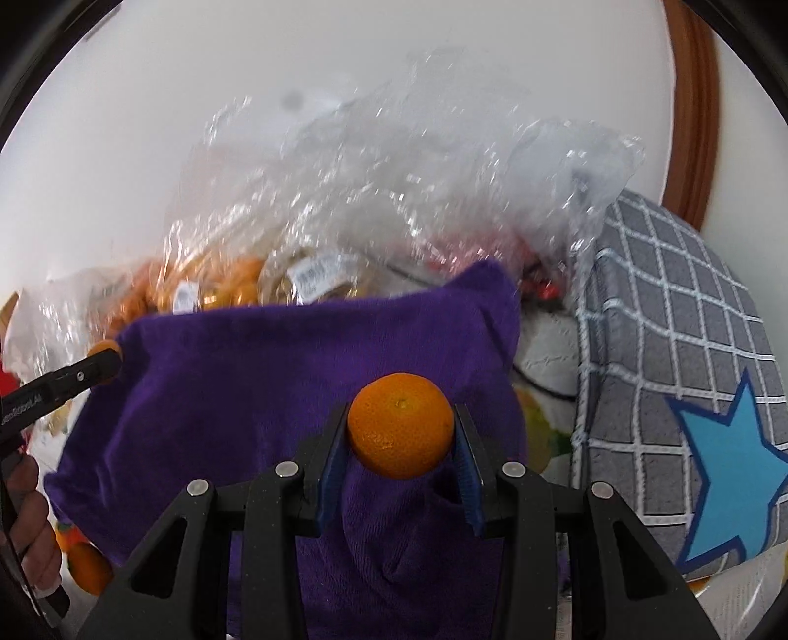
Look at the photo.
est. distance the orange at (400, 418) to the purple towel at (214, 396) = 0.17 m
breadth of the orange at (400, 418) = 0.04 m
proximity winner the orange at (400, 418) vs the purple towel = The orange
